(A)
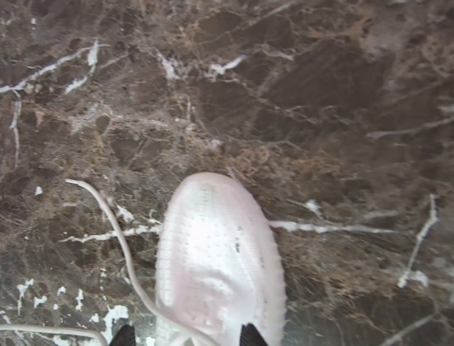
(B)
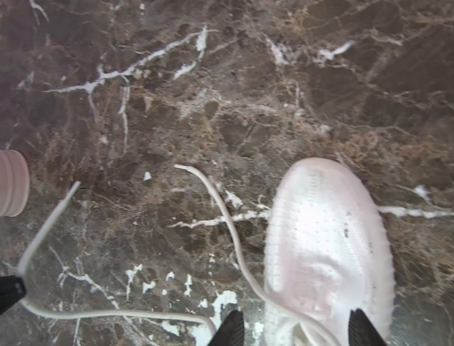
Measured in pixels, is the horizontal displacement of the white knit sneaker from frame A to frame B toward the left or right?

Right.

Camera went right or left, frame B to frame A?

Right.

